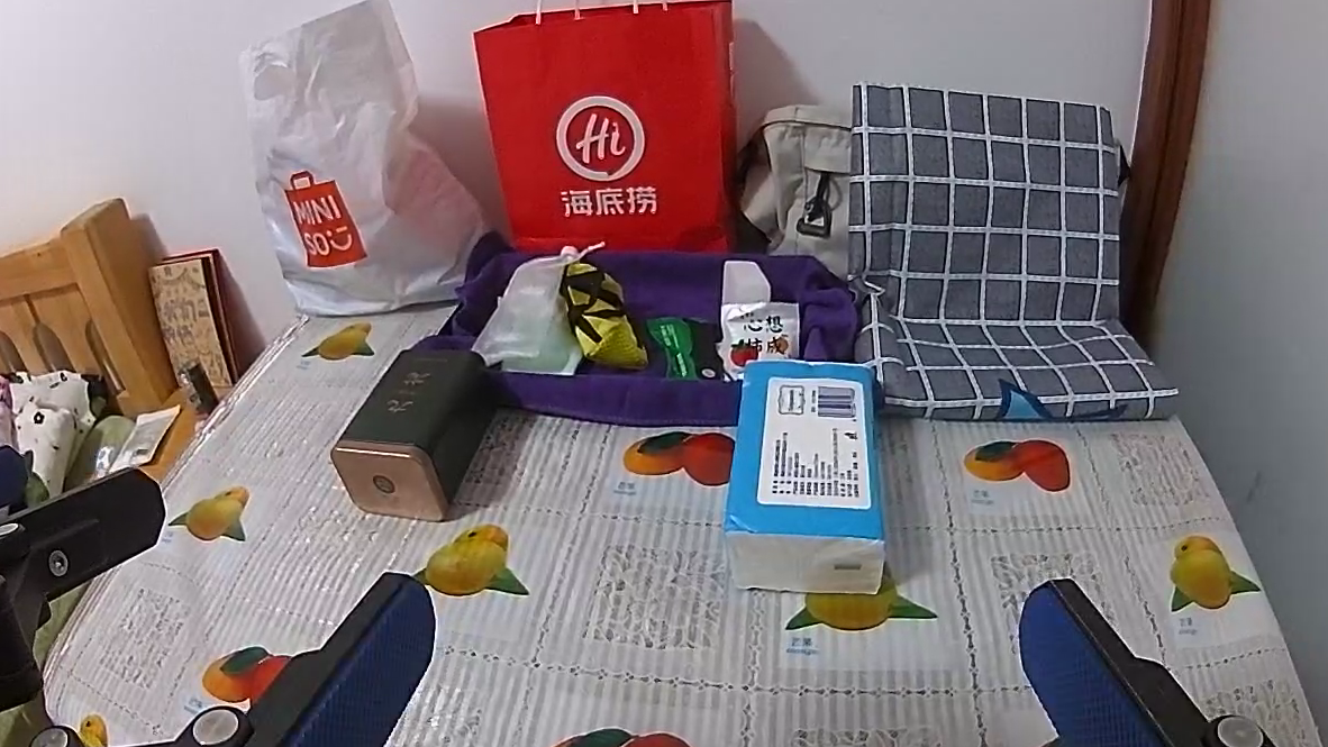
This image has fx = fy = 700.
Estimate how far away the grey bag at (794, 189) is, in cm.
67.7
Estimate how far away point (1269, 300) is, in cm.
51.4
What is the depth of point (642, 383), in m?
0.512
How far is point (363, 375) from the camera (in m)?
0.592
